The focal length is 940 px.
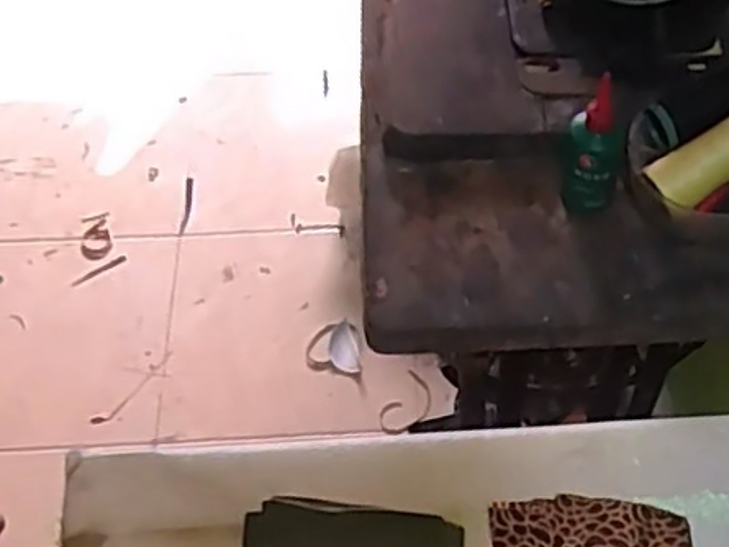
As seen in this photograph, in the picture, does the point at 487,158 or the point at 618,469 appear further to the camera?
the point at 487,158

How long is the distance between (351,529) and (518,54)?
43.8cm

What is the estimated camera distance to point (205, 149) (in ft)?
6.218

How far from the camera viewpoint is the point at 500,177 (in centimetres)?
76.1

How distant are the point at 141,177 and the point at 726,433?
4.745 ft

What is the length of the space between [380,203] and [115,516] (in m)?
0.309

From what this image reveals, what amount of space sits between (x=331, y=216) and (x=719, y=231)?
1.089 m

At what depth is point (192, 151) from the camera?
6.183ft

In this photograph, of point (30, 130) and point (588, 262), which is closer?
point (588, 262)

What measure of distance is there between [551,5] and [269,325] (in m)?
0.896

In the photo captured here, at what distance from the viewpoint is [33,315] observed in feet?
5.505

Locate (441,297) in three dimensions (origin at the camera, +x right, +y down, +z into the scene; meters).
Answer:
(0.057, 0.018, 0.687)

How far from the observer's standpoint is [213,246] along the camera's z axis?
67.54 inches

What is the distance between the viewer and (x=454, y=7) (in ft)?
2.799

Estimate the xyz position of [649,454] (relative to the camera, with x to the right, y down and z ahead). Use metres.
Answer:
(0.184, 0.117, 0.583)

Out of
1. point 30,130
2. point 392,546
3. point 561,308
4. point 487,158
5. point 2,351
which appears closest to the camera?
point 392,546

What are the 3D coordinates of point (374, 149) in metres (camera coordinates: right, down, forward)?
(0.010, -0.099, 0.780)

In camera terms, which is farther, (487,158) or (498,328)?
(487,158)

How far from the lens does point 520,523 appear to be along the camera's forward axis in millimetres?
565

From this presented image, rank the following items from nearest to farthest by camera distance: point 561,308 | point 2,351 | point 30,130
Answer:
point 561,308, point 2,351, point 30,130

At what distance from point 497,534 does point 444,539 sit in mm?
33

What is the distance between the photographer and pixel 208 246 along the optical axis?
171.8 cm

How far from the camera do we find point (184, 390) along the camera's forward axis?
154.4cm
